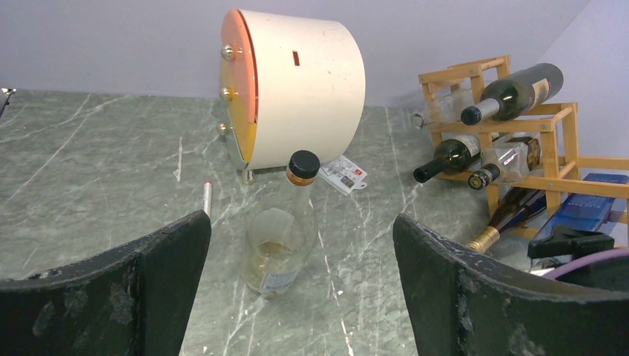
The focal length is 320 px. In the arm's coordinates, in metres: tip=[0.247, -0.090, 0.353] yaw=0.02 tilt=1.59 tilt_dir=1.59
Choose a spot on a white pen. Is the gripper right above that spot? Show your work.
White pen: pixel (208, 183)
Where the gripper would land: below the picture
Offset right in the picture: about -0.091 m
Offset up in the picture: about 0.267 m
Picture right, in the arm's axes = (cos(yaw), sin(yaw)) = (cos(0.02), sin(0.02)) = (1.000, 0.020)
Picture up, in the arm's axes = (-sin(yaw), cos(yaw)) = (-0.020, 1.000)
Move = offset right * picture right + offset up * picture up = -0.091 * (1.000, 0.020) + 0.267 * (-0.020, 1.000) = (-0.096, 0.265) m
Goal = tip + move = (0.247, -0.090) + (-0.096, 0.265) = (0.151, 0.175) m
Distance to move = sqrt((-0.096)^2 + 0.265^2) = 0.282 m
Lined up (within 0.02 m)? 0.282 >= 0.02, so no
